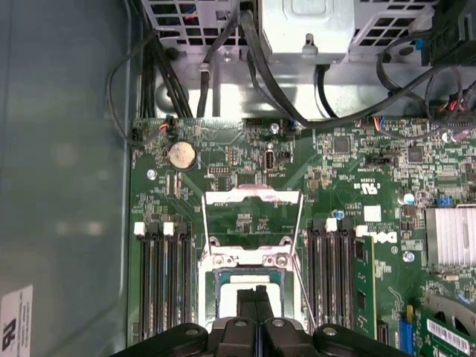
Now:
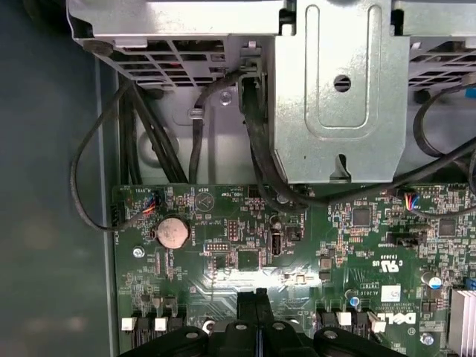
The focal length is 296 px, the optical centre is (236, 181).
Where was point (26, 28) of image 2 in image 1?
out of view
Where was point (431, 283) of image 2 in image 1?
[405, 199]
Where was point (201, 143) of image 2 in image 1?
[207, 91]
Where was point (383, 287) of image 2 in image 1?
[365, 207]
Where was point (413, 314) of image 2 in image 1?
[394, 234]
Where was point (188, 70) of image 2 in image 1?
[200, 15]
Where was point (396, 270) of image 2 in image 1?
[375, 192]
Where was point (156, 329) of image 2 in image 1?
[164, 233]
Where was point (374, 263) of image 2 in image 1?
[355, 186]
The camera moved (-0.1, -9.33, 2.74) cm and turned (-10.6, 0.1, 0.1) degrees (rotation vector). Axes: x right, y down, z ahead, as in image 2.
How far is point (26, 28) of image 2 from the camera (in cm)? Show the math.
In image 1: out of view, so can't triangulate
Depth ≈ 11.8 cm
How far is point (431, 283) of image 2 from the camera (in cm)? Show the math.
In image 1: (405, 199)
Lens distortion: small
Without the rotation = (405, 199) rotated by (10.6, -0.1, -0.1) degrees = (405, 144)
Disparity in y = 144 − 283 = -139 px
Pixels from centre = 144 − 181 = -37 px
Depth = (focal length × move down − pixels from centre × move ahead) / disparity = (296 × (-9.33) − (-37) × 2.74) / (-139) = (-2761.68 − (-101.38)) / (-139) = -2660.3 / (-139) = 19.1 cm
